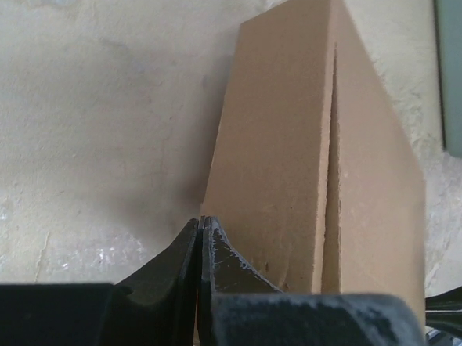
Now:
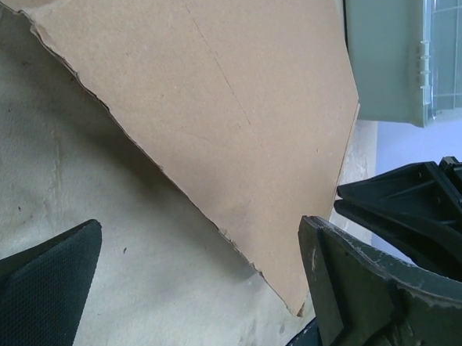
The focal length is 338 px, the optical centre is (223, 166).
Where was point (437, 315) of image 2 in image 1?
on the gripper
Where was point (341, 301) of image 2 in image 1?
on the gripper
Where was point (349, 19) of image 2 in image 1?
[443, 46]
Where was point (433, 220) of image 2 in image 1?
moved
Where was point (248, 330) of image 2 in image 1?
out of view
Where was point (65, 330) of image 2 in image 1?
on the gripper
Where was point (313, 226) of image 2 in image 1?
on the gripper
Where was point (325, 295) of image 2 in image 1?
on the gripper
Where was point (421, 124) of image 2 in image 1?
out of view
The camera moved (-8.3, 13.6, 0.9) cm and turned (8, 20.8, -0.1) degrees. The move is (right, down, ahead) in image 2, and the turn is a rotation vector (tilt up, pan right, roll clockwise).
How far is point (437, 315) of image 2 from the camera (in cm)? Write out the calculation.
Same point in image 1: it moves with the camera, so can't triangulate
Estimated depth ~ 6.3 cm
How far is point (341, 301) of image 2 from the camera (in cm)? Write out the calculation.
Same point in image 1: it moves with the camera, so can't triangulate
Estimated depth ~ 11.4 cm
